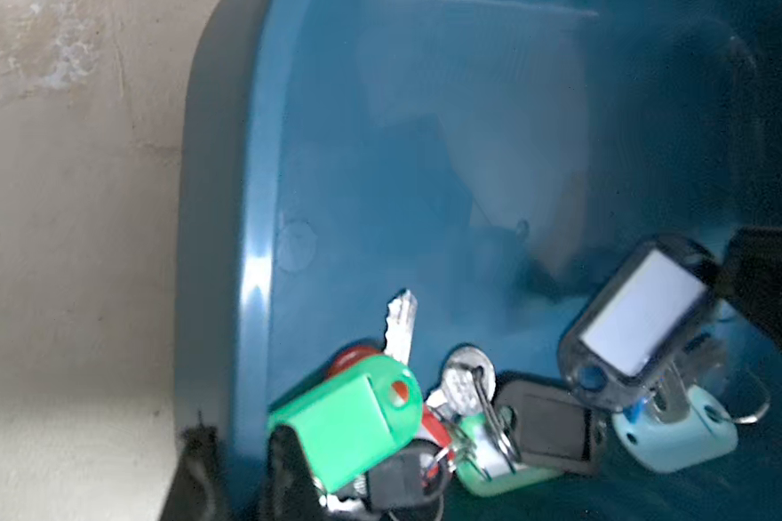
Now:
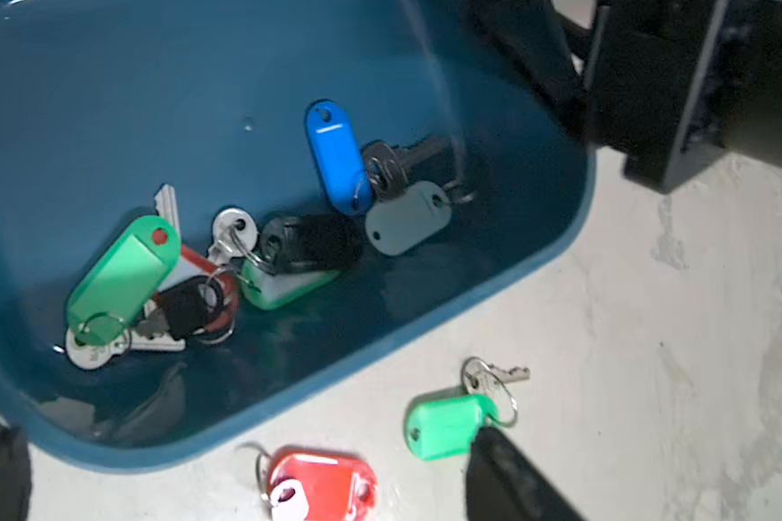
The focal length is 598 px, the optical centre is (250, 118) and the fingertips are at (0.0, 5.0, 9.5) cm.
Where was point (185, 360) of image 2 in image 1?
out of view
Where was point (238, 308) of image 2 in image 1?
[448, 487]
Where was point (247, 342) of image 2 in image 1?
out of view
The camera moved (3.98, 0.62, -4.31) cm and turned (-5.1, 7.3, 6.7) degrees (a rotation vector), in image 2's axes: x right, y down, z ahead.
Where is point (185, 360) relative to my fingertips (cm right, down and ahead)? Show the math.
Match in image 1: out of view, so can't triangulate
Depth ≈ 21.2 cm
Right of the camera ≈ -2.3 cm
Down from the camera ≈ 8.0 cm
Offset = (right, down, depth) − fingertips = (-2.3, 8.0, 21.2) − (0.0, 5.0, 9.5) = (-2.3, 3.0, 11.7) cm
If I closed now, would that point be between the fingertips? no
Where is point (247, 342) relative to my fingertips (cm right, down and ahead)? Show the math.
Match in image 1: out of view, so can't triangulate
Depth ≈ 21.3 cm
Right of the camera ≈ -0.1 cm
Down from the camera ≈ 7.5 cm
Offset = (right, down, depth) − fingertips = (-0.1, 7.5, 21.3) − (0.0, 5.0, 9.5) = (-0.1, 2.5, 11.8) cm
If I closed now, would that point be between the fingertips? no
